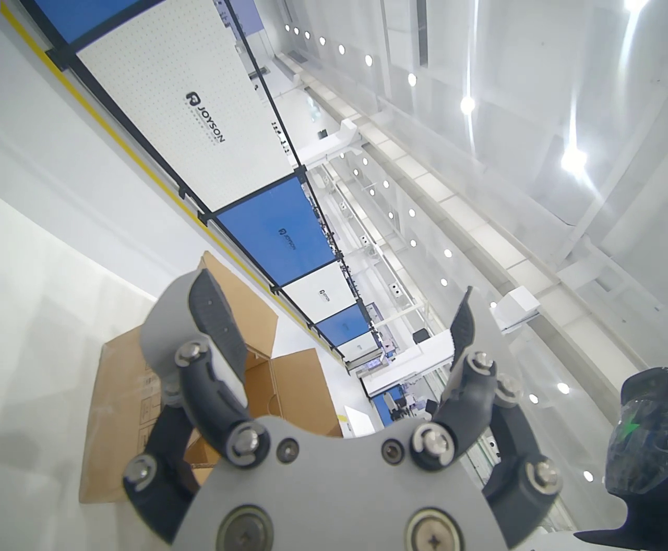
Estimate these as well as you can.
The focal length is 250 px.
Q: Compute the depth of point (371, 409) in camera coordinates. No need to be exact.
A: ~6.0m.
Q: Could you estimate how far point (233, 263) is from the camera? No need to be exact.
A: ~2.7m.
Q: Looking at this photo, is point (501, 206) or point (380, 382) farther from where the picture was taken?
A: Point (380, 382).
